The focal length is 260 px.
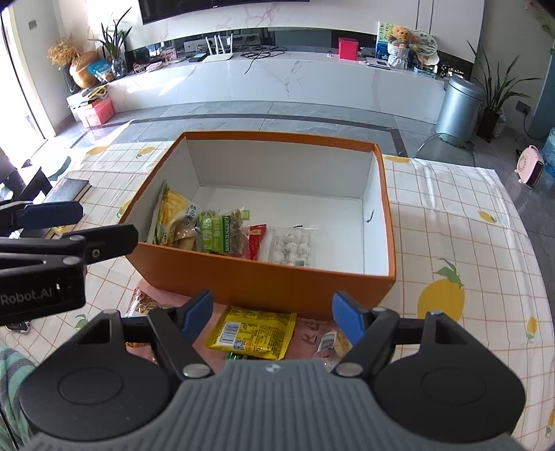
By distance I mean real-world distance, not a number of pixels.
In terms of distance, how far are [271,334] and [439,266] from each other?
0.269 m

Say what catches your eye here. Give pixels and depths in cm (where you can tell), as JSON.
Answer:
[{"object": "small clear packet", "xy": [330, 343]}, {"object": "yellow packet", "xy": [253, 331], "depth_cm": 26.8}, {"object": "brown snack", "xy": [142, 306], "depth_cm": 27.5}, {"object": "red pack", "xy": [256, 239], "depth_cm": 36.1}, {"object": "yellow snack bag", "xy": [171, 212], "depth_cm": 32.1}, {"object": "orange box", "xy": [267, 289], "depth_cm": 25.7}]

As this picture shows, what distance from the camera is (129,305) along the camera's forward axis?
322mm

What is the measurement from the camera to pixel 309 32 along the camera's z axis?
4.449ft

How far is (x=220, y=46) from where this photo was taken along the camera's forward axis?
1448 millimetres

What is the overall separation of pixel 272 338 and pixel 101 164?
0.610 meters

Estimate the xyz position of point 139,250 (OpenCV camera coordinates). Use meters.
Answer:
(-0.145, 0.017, 0.252)

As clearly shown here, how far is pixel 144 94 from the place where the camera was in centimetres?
162.0

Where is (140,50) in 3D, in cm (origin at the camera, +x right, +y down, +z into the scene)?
(-113.5, -154.4, 155.6)

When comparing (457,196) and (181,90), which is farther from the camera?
(181,90)

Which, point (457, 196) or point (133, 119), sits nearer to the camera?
point (457, 196)

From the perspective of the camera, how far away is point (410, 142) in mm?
1250

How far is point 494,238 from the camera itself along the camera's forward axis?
357 millimetres

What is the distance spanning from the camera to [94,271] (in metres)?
0.358

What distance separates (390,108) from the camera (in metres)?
1.421

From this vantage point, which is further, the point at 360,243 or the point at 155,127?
the point at 155,127

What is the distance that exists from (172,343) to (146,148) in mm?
629

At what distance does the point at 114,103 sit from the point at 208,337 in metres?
2.279
